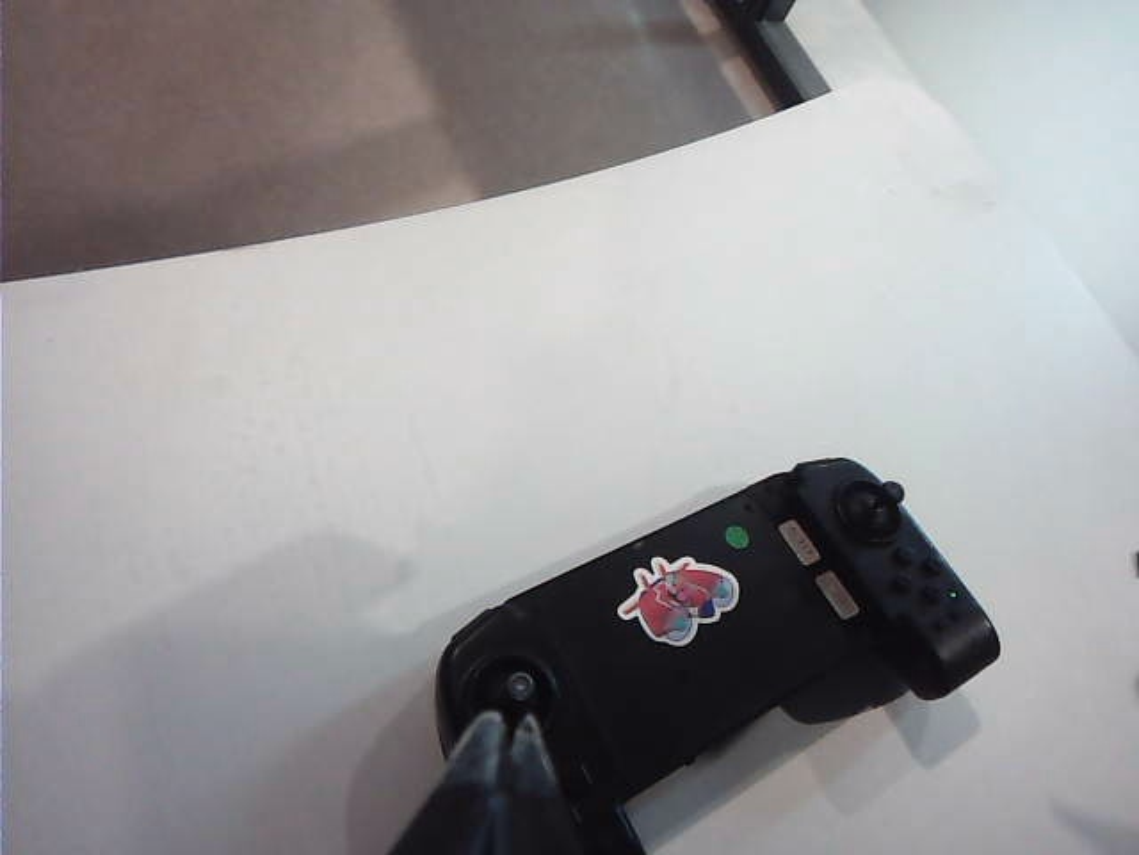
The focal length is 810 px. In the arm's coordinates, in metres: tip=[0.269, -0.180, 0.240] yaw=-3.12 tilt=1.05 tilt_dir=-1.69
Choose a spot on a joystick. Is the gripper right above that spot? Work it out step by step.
Joystick: pixel (520, 684)
Spot straight below the gripper: (402, 852)
Offset right in the image ≈ 0.030 m
Offset up in the image ≈ 0.049 m
Image right, in the arm's axes = (cos(yaw), sin(yaw)) = (cos(-3.12), sin(-3.12)) = (-1.000, -0.022)
Image up, in the arm's axes = (-sin(yaw), cos(yaw)) = (0.022, -1.000)
Move = offset right * image right + offset up * image up = 0.030 * (-1.000, -0.022) + 0.049 * (0.022, -1.000) = (-0.029, -0.050) m
New position = tip + move = (0.269, -0.180) + (-0.029, -0.050) = (0.240, -0.230) m
Distance to move = sqrt((-0.029)^2 + (-0.050)^2) = 0.058 m
Lined up (within 0.02 m)? 0.058 >= 0.02, so no
